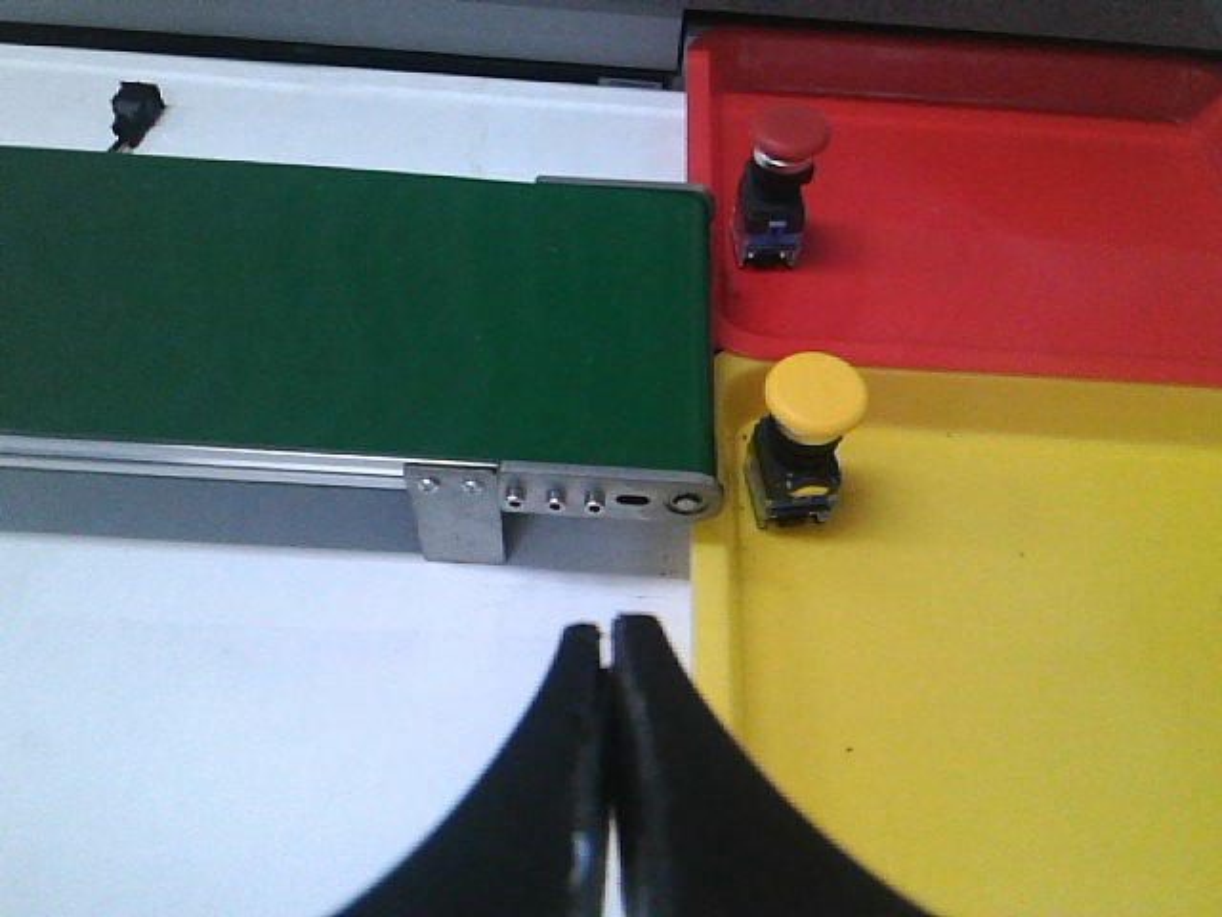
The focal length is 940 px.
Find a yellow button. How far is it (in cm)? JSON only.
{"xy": [816, 400], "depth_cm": 33.8}
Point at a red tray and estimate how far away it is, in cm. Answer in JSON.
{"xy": [1016, 199], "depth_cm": 51.7}
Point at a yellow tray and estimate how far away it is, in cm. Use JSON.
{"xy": [969, 669], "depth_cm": 36.0}
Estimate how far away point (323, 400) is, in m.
0.340
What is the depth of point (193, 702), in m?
0.346
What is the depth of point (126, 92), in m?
0.527
